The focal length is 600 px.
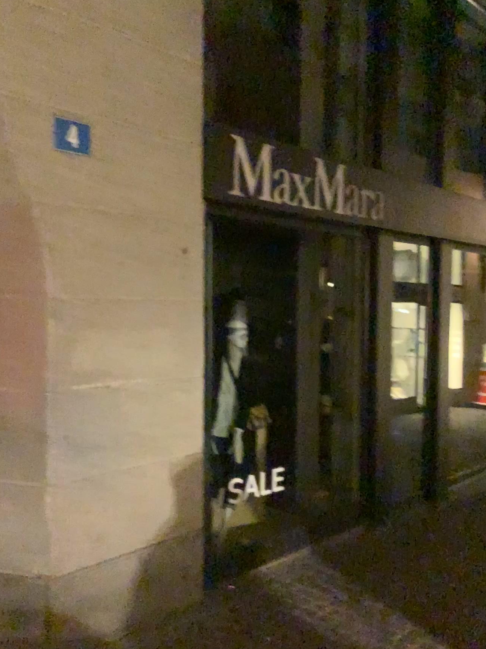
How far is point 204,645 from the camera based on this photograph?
3.04 metres

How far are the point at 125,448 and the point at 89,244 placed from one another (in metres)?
1.07

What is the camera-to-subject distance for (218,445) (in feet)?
15.0

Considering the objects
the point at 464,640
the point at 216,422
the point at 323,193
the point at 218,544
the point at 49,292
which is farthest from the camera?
the point at 216,422

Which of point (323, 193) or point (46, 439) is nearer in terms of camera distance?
point (46, 439)

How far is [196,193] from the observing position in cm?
348

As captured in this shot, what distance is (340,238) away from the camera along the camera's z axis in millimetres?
4928

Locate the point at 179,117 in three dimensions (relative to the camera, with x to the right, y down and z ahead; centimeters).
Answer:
(-36, -116, 338)

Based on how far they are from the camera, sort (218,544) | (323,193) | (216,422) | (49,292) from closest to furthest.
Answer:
(49,292) → (218,544) → (323,193) → (216,422)

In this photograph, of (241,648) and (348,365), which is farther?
(348,365)

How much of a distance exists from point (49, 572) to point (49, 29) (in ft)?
8.37

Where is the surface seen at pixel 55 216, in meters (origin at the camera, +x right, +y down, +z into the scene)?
(-0.89, -0.51, 2.84)

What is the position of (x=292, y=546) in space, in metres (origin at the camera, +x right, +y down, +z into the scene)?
(0.36, 1.61, 4.38)

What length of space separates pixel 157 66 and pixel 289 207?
4.43 ft

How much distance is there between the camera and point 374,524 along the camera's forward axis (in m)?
4.99

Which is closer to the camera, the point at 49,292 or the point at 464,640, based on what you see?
the point at 49,292

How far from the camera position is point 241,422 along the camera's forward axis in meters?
4.93

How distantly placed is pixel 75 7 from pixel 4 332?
1577 mm

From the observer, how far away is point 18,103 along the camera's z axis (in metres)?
2.69

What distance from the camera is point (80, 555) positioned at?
9.77 ft

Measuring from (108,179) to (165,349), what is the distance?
0.95 m

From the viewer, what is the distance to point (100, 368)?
120 inches

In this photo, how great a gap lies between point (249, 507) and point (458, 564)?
154cm
